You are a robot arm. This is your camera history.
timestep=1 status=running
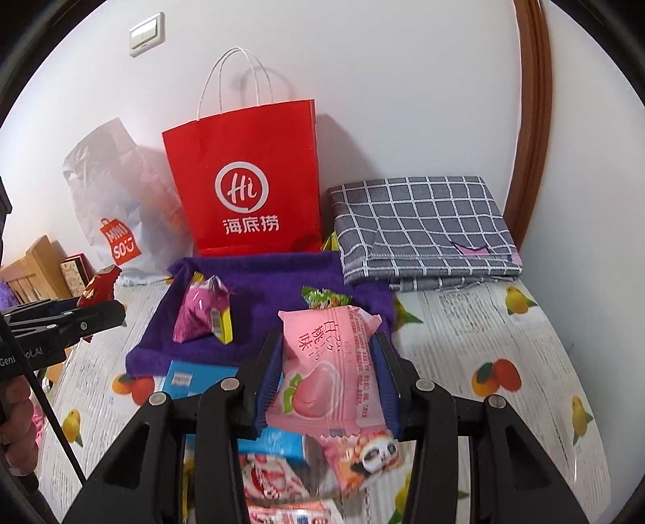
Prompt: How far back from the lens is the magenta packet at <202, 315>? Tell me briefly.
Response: About 11.1 in.

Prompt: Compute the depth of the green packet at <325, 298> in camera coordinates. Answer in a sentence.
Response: The green packet at <325, 298> sits about 12.3 in away.

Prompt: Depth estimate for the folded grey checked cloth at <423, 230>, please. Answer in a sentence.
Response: I'd say 15.6 in.

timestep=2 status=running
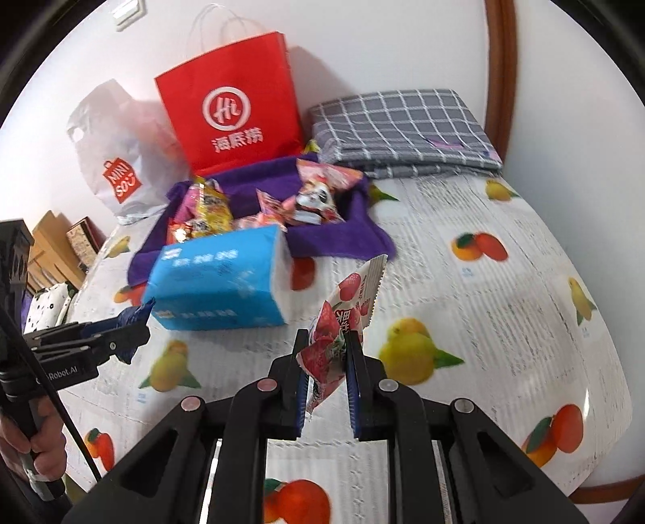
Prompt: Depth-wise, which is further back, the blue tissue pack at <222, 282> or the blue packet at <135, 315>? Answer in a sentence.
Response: I think the blue tissue pack.

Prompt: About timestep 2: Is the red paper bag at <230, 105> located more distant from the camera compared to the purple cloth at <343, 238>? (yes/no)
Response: Yes.

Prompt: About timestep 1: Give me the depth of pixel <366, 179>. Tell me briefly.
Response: Approximately 18.1 in.

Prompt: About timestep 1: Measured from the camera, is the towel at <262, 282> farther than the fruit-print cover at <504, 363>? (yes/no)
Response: Yes.

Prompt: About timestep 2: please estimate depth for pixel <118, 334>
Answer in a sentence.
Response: The depth is 5.1 in.

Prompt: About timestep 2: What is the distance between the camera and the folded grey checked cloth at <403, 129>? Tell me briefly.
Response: Approximately 15.3 in.

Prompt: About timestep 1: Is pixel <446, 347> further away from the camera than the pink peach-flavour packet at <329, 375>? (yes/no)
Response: Yes.

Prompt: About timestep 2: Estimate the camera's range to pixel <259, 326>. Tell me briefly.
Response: About 9.4 in from the camera.

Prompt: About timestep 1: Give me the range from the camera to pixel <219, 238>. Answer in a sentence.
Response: The camera is 15.5 in from pixel <219, 238>.

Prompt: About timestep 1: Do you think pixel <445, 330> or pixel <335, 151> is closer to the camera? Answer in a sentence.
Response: Pixel <445, 330> is in front.

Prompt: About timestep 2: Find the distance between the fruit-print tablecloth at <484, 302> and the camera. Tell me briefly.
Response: 8.6 in or so.

